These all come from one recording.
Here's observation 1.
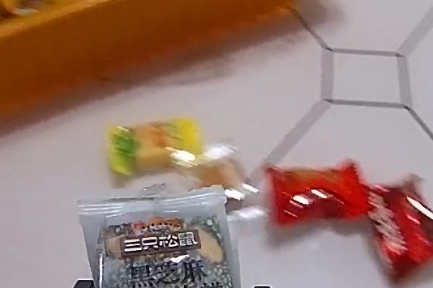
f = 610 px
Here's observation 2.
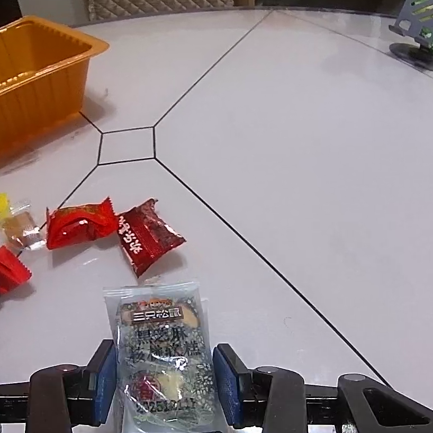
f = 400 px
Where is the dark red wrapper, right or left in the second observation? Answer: left
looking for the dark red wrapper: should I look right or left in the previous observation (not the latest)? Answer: right
